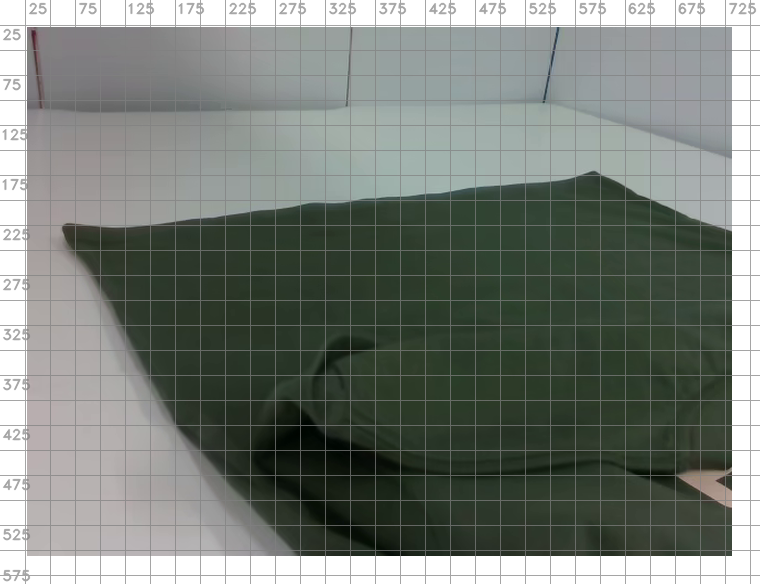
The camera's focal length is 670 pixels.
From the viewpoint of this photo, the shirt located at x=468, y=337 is thirty-seven centimetres away.
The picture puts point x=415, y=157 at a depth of seventy-three centimetres.
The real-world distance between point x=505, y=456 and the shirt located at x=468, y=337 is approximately ten centimetres.
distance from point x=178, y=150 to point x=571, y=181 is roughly forty centimetres
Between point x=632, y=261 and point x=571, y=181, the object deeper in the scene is point x=571, y=181.
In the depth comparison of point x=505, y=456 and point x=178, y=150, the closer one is point x=505, y=456.
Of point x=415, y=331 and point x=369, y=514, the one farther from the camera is point x=415, y=331.
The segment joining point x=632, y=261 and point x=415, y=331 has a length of twenty-two centimetres.
